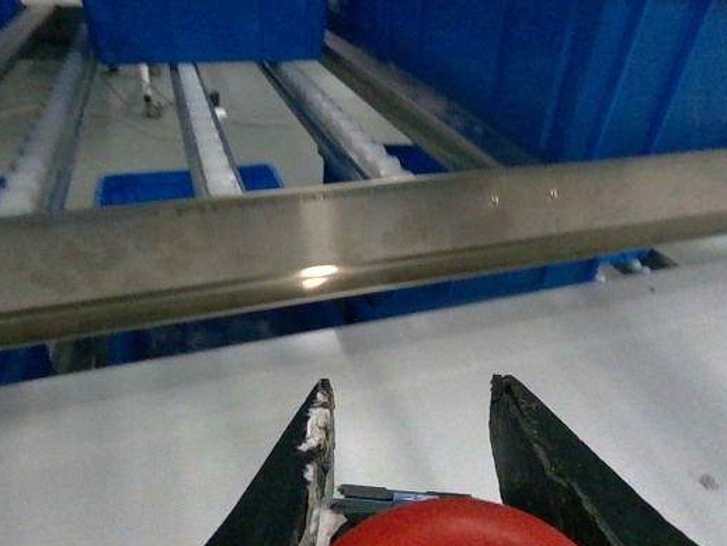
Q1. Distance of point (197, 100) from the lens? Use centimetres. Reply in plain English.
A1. Approximately 65.6 cm.

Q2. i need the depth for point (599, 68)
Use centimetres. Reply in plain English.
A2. The camera is 45.0 cm from point (599, 68).

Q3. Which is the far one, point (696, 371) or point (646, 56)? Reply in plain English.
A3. Looks like point (696, 371).

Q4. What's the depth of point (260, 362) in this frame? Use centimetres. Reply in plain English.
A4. Approximately 48.9 cm.

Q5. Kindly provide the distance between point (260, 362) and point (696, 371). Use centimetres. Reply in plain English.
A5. ~41.9 cm

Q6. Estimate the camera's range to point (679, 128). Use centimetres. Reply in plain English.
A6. It's roughly 51.4 cm from the lens.

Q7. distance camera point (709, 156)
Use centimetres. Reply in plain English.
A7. I'd estimate 50.5 cm.

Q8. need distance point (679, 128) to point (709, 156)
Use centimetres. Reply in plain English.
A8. Looks like 3.6 cm.

